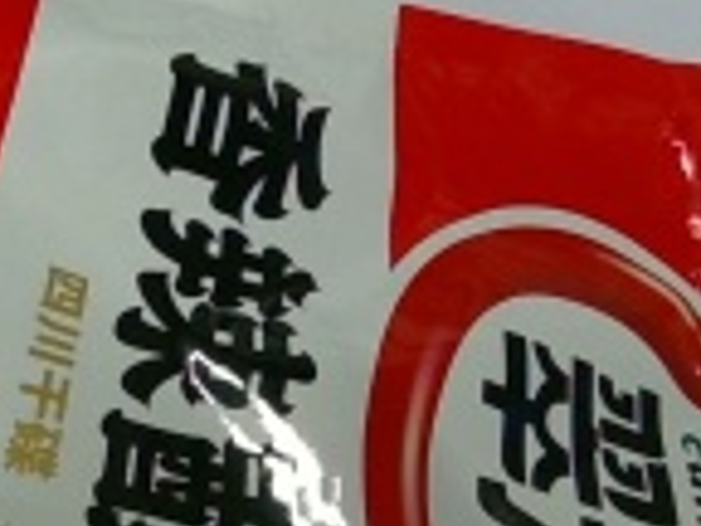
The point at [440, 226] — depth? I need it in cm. Maybe 16.1 centimetres.
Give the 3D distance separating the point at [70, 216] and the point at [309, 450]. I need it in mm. Estimated: 43 millimetres.
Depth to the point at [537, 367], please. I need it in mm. It's roughly 152 millimetres from the lens.
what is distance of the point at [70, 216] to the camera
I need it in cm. I'd say 13.4 centimetres.
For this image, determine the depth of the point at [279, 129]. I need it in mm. Depth: 156 millimetres.
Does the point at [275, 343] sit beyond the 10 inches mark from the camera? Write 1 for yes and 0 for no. 0
